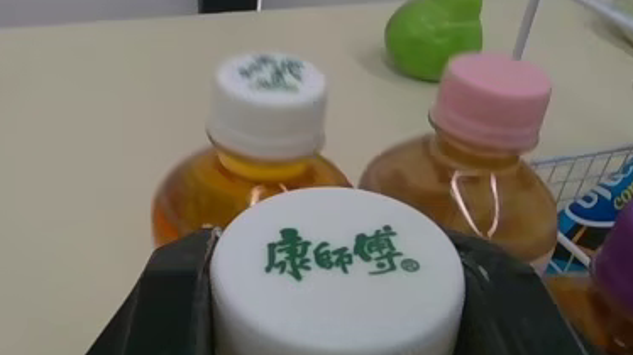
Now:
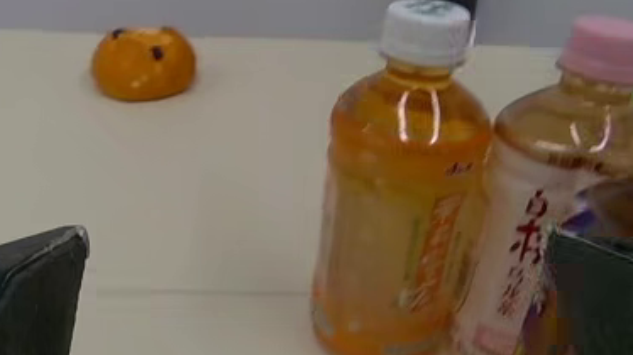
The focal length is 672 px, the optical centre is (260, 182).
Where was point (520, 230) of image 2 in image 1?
hidden
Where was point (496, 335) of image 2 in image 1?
out of view
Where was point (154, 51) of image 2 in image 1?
out of view
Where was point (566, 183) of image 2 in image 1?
hidden
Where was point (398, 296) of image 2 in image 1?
out of view
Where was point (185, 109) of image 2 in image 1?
out of view
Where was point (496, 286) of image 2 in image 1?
out of view
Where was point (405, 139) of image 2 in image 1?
hidden
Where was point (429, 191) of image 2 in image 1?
hidden
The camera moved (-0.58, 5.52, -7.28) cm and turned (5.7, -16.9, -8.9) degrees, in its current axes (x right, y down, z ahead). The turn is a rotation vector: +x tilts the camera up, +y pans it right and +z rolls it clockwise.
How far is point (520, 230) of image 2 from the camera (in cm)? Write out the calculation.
Same point in image 1: hidden, so can't triangulate
Depth by eye ≈ 24.8 cm
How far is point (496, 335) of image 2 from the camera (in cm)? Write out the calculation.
Same point in image 1: out of view, so can't triangulate
Depth by eye ≈ 27.5 cm
